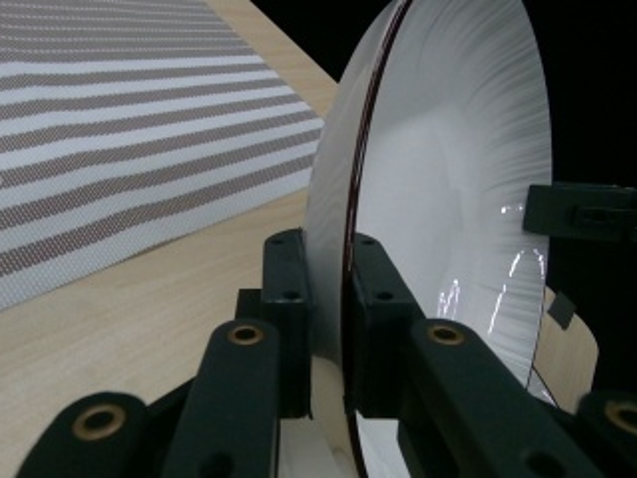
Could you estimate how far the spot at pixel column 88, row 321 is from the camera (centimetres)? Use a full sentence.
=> From where the picture was taken, the spot at pixel column 88, row 321 is about 18.2 cm away.
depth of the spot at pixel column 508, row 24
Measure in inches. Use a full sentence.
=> The camera sees the spot at pixel column 508, row 24 at a depth of 6.5 in.
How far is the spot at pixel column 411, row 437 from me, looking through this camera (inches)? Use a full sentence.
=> The spot at pixel column 411, row 437 is at a depth of 2.8 in.
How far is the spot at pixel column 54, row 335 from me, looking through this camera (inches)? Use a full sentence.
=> The spot at pixel column 54, row 335 sits 6.7 in from the camera.
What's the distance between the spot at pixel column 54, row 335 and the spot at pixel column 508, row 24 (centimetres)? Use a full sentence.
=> A straight line from the spot at pixel column 54, row 335 to the spot at pixel column 508, row 24 would be 21.7 cm long.
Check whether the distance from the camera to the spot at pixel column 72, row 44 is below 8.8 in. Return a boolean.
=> False
